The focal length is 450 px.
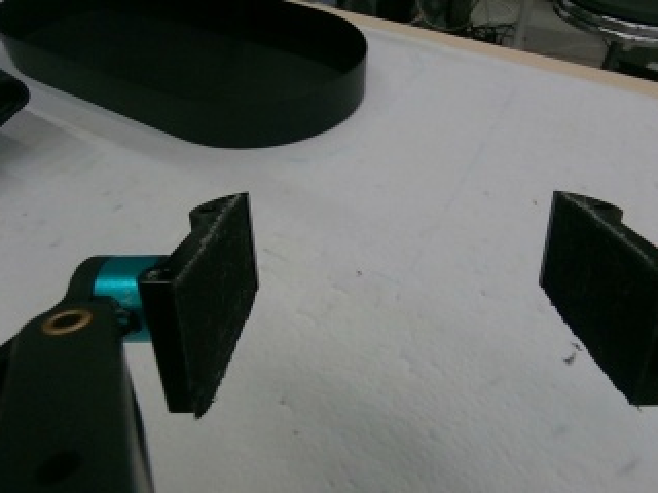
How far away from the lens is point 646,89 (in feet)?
1.117

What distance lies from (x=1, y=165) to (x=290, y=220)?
0.171 meters

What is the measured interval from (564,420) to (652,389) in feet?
0.284

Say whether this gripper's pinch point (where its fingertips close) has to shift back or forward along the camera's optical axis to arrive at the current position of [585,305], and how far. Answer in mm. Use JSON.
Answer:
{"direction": "back", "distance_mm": 19}

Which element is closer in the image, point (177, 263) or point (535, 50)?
point (177, 263)

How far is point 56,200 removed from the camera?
24.0cm

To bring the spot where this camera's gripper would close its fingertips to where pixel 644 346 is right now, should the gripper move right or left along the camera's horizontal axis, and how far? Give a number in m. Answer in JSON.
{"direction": "right", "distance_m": 0.038}

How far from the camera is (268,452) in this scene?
148mm

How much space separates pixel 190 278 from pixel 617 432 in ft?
0.502

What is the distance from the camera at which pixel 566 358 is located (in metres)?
0.166

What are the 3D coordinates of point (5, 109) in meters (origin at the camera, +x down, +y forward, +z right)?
(-0.072, 0.247, -0.170)

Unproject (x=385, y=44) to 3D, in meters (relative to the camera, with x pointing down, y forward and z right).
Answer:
(-0.171, 0.374, 0.048)

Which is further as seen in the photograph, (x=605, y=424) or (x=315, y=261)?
(x=315, y=261)

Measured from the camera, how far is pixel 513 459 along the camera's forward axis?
143 millimetres

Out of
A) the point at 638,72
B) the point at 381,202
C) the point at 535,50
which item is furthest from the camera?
the point at 535,50

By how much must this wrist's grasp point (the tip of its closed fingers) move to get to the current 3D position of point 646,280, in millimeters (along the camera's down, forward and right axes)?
(-3, -38, 38)

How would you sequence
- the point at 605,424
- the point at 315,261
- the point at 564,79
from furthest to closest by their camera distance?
the point at 564,79, the point at 315,261, the point at 605,424

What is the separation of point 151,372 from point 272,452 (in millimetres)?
56

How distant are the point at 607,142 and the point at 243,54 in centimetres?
27.0

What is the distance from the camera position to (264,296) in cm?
19.2

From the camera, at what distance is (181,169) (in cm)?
25.5

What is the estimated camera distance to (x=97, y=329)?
70 mm

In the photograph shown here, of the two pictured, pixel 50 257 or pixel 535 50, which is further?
pixel 535 50

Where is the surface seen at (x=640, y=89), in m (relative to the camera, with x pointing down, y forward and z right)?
(-0.127, 0.340, 0.252)

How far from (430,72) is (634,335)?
299mm

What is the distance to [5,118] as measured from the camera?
249 millimetres

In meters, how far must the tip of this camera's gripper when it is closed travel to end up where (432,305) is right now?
0.081
